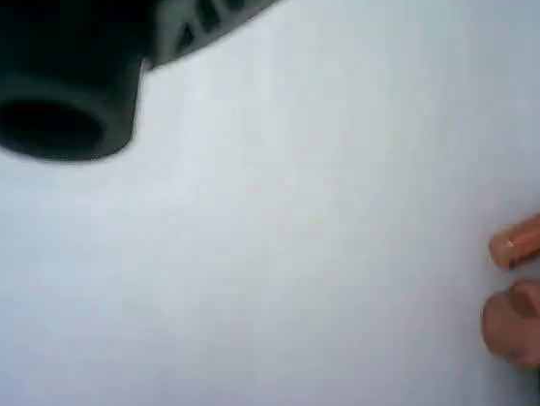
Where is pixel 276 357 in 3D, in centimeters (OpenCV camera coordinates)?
(0.3, 8.5, 24.4)

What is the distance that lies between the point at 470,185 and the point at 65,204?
21.7 cm

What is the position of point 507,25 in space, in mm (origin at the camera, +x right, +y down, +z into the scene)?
(124, -92, 226)

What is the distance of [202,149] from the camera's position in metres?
0.23

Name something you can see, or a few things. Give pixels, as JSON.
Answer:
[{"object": "black sleeve", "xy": [47, 107]}]

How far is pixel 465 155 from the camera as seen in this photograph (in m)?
0.23

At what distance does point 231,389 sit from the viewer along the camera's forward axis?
9.67 inches

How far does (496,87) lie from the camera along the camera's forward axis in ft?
0.75

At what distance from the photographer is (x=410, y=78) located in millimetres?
228

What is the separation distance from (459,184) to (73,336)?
22.5cm

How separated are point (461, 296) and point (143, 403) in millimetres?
185

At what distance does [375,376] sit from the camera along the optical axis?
9.67 inches

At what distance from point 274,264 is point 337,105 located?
0.300ft

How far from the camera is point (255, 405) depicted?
0.808 feet

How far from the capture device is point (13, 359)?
243mm
